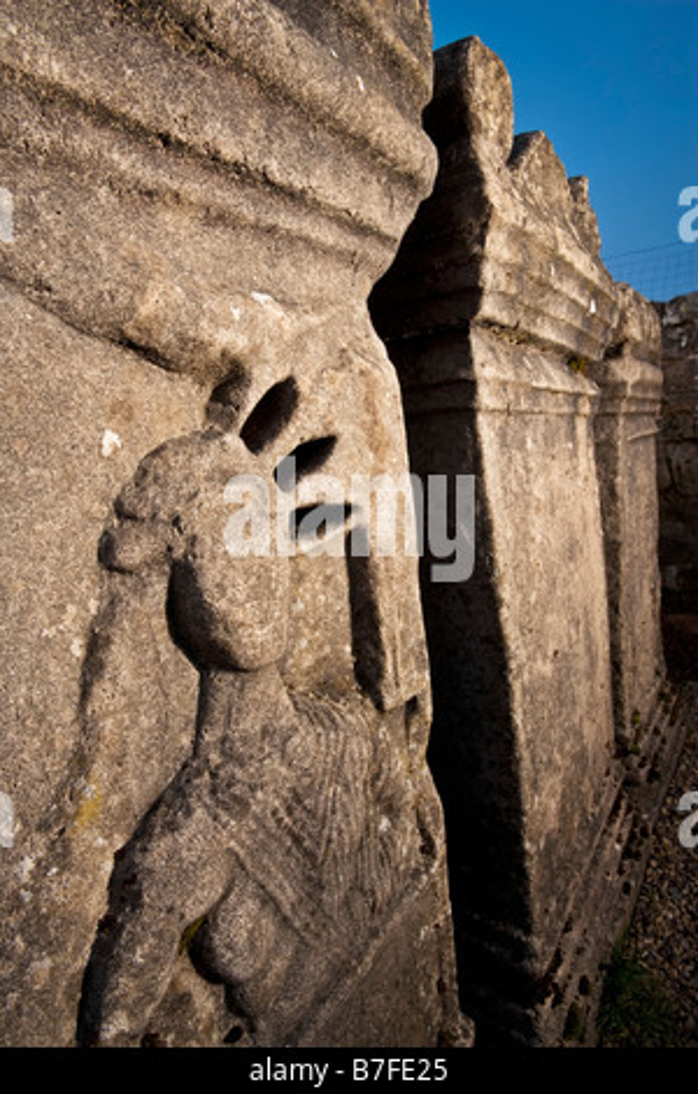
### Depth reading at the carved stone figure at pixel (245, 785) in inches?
About 24.0in.

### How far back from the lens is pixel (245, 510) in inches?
About 23.6in.

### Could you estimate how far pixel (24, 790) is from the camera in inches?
About 20.1in.

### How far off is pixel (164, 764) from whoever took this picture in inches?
About 23.1in.

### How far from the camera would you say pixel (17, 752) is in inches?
About 20.0in.

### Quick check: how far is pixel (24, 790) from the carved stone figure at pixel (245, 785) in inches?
About 6.3in.

